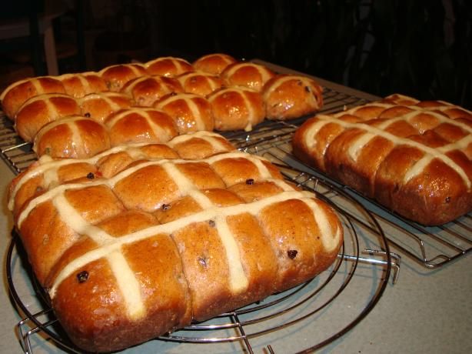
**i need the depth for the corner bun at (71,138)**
The camera is 61.2cm from the corner bun at (71,138).

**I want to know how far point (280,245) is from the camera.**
Maybe 45.5cm.

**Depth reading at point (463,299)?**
Roughly 47.9cm from the viewpoint.

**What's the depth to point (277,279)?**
Point (277,279) sits about 45.5cm away.

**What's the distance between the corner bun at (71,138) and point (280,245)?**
approx 25.8cm

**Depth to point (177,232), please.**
43.9cm, roughly.

